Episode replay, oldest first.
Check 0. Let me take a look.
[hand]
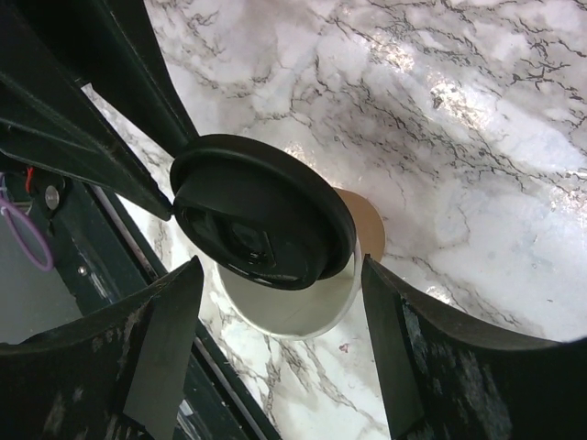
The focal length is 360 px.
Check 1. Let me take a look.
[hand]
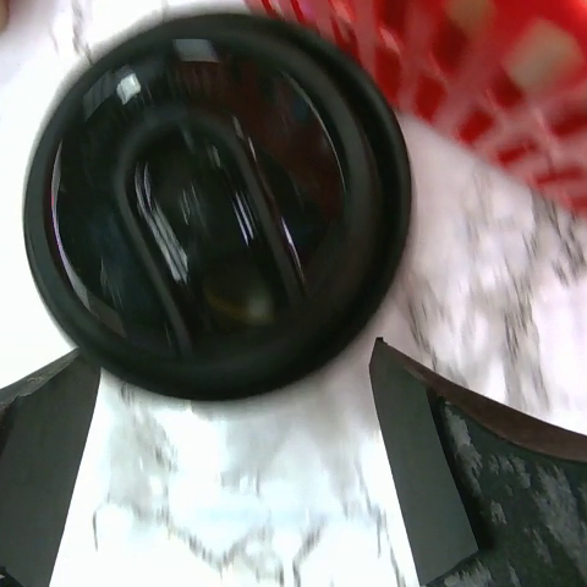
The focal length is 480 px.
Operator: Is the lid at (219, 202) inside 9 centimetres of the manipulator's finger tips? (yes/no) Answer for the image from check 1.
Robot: yes
